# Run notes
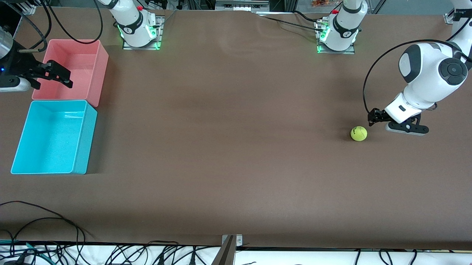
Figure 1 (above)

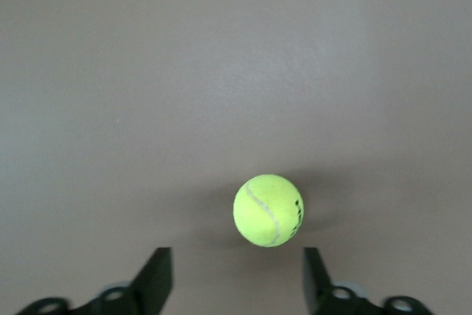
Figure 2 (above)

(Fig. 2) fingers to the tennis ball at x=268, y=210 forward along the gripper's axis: 9.7 centimeters
